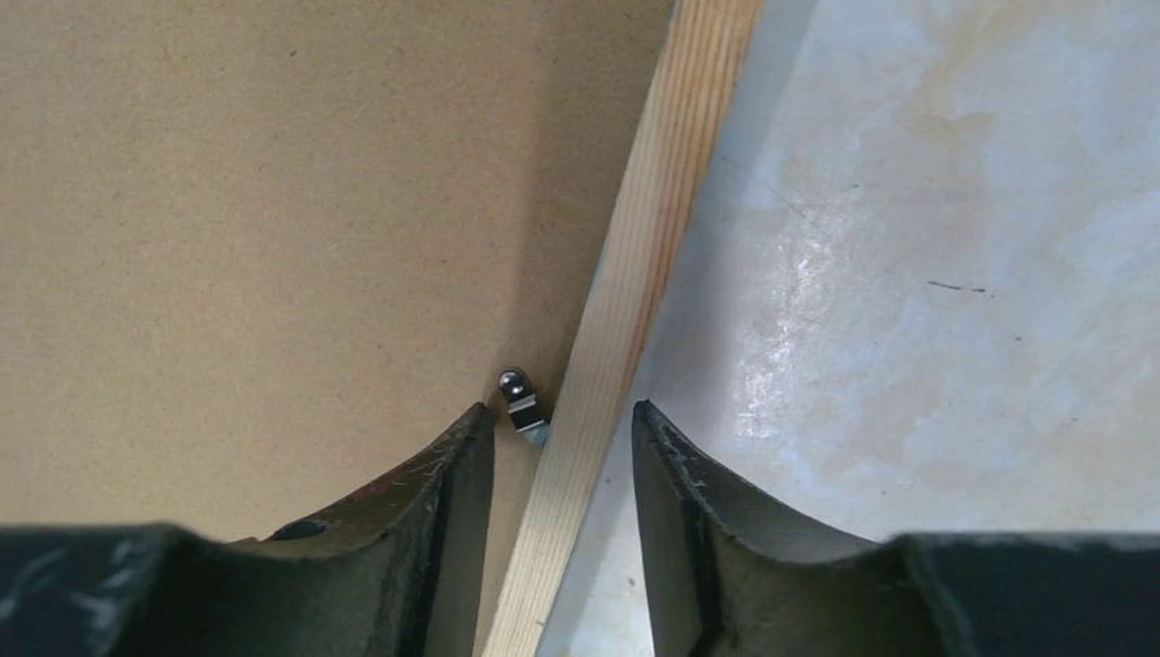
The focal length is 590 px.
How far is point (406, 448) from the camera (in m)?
0.170
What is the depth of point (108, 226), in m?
0.156
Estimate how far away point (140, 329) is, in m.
0.167
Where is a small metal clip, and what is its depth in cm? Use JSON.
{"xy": [525, 411], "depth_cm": 15.3}
